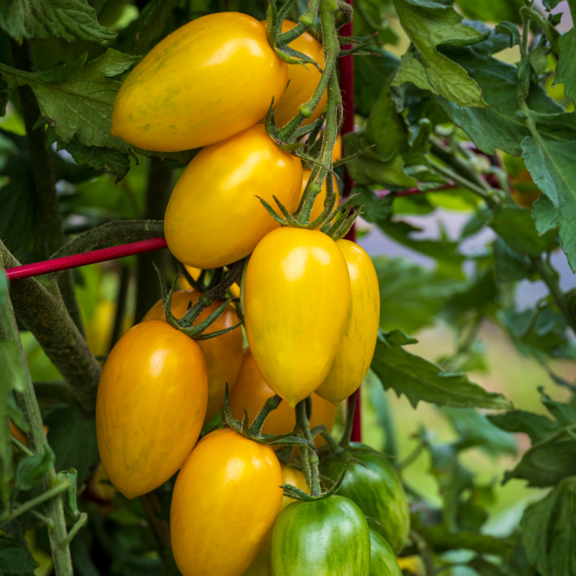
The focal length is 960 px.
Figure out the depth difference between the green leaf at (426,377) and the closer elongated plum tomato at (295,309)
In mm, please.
Around 110 millimeters, I think.
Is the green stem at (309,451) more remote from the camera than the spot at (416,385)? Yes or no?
no
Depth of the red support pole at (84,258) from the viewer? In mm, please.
Looks like 358 millimeters.
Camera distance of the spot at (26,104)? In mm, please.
Around 442 millimeters.
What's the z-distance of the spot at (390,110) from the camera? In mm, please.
The depth is 441 millimeters.
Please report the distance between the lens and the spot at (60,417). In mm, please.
Maybe 465 millimeters.
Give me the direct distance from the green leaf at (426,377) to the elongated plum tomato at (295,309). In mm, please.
Somewhere around 130 millimeters.
